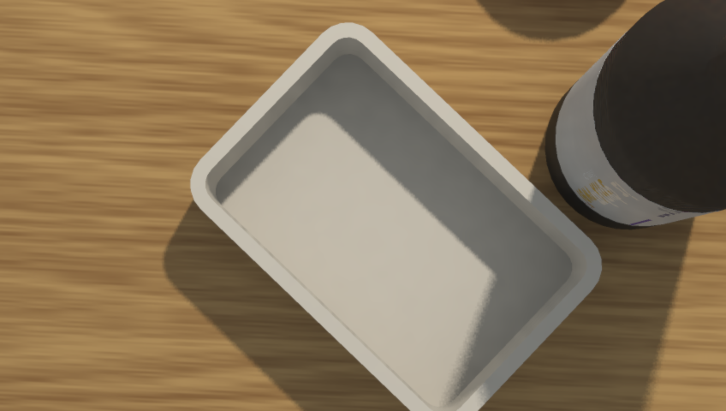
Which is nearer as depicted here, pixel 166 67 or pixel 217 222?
pixel 217 222

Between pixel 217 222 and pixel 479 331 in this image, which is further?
pixel 479 331

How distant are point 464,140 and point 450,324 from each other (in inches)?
3.60

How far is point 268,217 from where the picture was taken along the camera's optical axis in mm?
711

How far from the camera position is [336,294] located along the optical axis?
27.91 inches

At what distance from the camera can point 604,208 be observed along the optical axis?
65.0 centimetres

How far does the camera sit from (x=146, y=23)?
71.9cm

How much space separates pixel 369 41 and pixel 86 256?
16.6 centimetres

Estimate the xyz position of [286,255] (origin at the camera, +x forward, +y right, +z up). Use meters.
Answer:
(0.710, -0.035, -0.023)

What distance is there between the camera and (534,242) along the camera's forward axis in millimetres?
710

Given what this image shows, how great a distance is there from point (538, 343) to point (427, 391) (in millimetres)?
69

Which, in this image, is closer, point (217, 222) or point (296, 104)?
point (217, 222)

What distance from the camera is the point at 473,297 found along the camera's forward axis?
2.325 feet

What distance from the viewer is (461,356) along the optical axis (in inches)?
27.85

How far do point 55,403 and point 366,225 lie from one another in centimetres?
16.4

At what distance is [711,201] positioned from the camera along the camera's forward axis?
20.66 inches

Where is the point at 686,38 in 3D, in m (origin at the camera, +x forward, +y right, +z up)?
(0.497, 0.103, 0.053)
